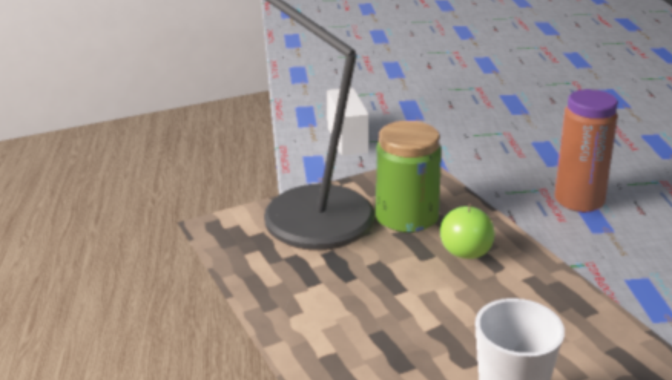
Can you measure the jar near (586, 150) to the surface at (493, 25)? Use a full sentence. The real-world distance between the jar near (586, 150) and the surface at (493, 25) is approximately 725 mm.
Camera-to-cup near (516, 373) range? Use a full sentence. The distance between the lens and the cup near (516, 373) is 738 mm.
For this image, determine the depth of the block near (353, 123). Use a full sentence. The distance between the lens and the block near (353, 123) is 1220 mm.
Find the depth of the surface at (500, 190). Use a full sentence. The surface at (500, 190) appears at a camera distance of 1152 mm.
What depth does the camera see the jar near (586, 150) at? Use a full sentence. The camera's distance to the jar near (586, 150) comes out to 1050 mm.
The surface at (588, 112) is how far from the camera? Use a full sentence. The camera sees the surface at (588, 112) at a depth of 1028 mm.
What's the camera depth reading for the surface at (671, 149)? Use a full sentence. The camera's distance to the surface at (671, 149) comes out to 1247 mm.
